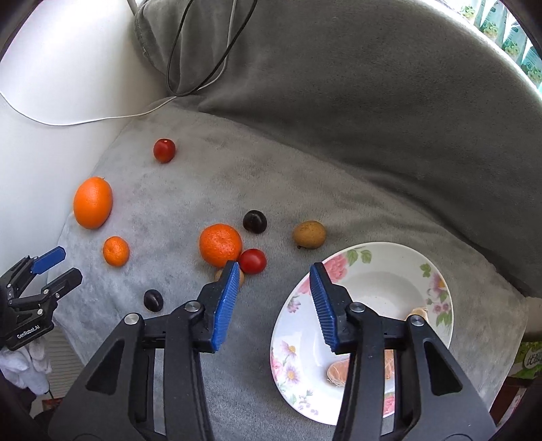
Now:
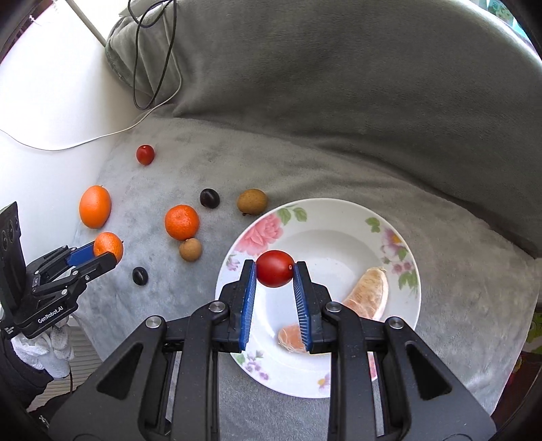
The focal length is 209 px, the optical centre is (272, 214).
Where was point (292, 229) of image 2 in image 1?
[356, 270]
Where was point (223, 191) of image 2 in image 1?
[270, 215]
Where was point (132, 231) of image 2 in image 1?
[142, 242]
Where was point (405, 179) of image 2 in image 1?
[443, 225]
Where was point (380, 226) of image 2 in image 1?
[430, 272]
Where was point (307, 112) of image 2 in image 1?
[370, 144]
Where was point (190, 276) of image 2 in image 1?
hidden
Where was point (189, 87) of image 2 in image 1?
[230, 81]
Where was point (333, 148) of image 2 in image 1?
[384, 185]
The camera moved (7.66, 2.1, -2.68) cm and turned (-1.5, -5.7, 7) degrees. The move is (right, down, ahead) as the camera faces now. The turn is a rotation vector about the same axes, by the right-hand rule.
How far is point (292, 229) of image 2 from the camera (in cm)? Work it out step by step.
Same point in image 1: (356, 270)
Lens distortion: too large to triangulate
Estimated depth: about 18.8 cm
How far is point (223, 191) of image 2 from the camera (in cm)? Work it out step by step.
Same point in image 1: (270, 215)
Lens distortion: small
Corrected for the turn = (270, 215) rotated by (1.5, 5.7, -7) degrees = (291, 208)
Disparity in x = 291 - 223 = 68 px
Pixels from centre = 291 - 272 = 19 px
Depth = (focal length * move right - pixels from centre * move ahead) / disparity = (209 * 7.66 - 19 * (-2.68)) / 68 = (1600.94 - (-50.92)) / 68 = 1651.86 / 68 = 24.3 cm
